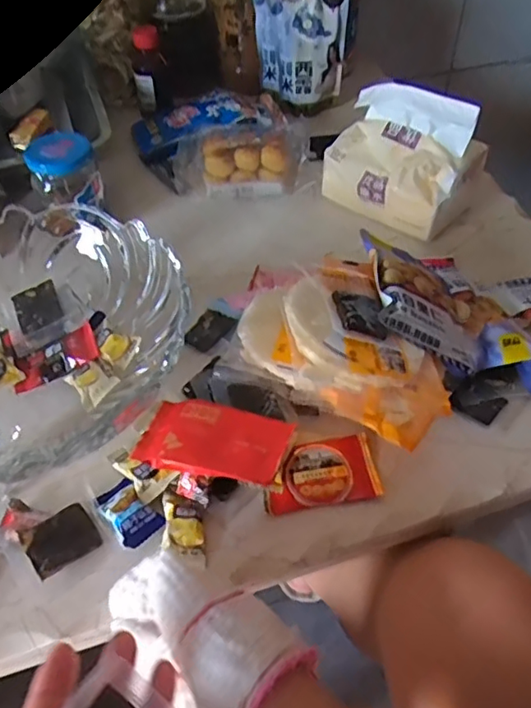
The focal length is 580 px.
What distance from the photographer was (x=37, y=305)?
1.458ft

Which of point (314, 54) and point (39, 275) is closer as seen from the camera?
point (39, 275)

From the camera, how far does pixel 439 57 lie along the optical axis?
975 millimetres

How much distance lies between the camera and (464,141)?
0.52 metres

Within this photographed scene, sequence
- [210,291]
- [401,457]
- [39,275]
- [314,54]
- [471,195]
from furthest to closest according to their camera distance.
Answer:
[314,54] → [471,195] → [210,291] → [39,275] → [401,457]

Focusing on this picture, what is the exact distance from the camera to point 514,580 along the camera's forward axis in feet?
1.07

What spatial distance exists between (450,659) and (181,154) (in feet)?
1.70

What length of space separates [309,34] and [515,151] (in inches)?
31.41

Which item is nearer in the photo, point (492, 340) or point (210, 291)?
point (492, 340)

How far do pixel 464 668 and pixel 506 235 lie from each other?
41.3 centimetres

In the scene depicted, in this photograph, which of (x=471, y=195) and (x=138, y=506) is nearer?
(x=138, y=506)

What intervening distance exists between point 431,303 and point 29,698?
13.18 inches

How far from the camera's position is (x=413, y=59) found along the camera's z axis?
3.307 ft

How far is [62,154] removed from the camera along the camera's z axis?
20.46 inches

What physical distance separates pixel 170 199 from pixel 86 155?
10.9cm

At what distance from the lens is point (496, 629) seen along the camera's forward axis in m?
0.30

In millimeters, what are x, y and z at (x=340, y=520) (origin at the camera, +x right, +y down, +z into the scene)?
(50, 111, 387)

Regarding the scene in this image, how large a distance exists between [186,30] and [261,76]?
11.4cm

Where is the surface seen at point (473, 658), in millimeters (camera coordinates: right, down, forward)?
(108, 158, 300)

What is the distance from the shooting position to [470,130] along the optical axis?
512mm

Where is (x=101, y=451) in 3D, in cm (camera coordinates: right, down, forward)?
(-11.6, 6.9, 41.3)

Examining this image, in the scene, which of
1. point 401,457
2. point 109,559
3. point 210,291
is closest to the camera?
point 109,559

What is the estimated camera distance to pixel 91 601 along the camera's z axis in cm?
35.4
